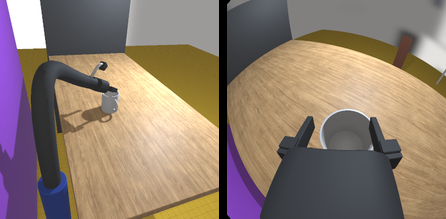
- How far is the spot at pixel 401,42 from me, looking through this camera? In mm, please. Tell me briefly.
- Depth: 1150 mm.
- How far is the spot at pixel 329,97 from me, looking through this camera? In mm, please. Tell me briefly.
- Depth: 314 mm.
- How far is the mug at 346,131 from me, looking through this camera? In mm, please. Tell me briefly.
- Depth: 247 mm.
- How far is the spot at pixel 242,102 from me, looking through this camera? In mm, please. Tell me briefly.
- Depth: 327 mm.
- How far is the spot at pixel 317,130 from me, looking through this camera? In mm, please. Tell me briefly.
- Depth: 255 mm.
